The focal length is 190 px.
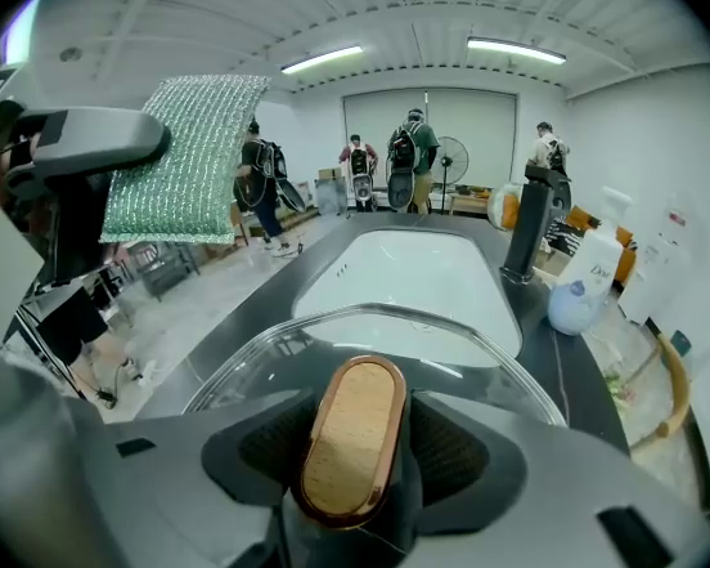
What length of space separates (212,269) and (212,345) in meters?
2.984

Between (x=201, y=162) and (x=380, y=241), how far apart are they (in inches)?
17.83

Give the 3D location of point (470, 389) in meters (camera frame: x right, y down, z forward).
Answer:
(0.098, 0.089, 0.136)

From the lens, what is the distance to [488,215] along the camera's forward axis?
115.98 inches

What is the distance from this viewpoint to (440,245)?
1.530ft

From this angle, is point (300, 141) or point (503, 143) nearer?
point (503, 143)

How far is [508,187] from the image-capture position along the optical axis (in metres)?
2.587

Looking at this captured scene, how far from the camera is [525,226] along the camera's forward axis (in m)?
0.240

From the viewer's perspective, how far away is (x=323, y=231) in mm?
3149

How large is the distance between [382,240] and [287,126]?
4.688 m

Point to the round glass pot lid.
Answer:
(464,344)

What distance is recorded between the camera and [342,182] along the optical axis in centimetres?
389.8

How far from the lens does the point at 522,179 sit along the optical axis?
2.720 meters

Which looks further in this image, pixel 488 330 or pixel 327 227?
pixel 327 227

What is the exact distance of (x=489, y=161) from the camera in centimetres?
296.4

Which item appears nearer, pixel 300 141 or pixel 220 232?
pixel 220 232

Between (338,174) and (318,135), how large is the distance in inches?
37.89

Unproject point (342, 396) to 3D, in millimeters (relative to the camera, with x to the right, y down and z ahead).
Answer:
(-7, 59, 94)
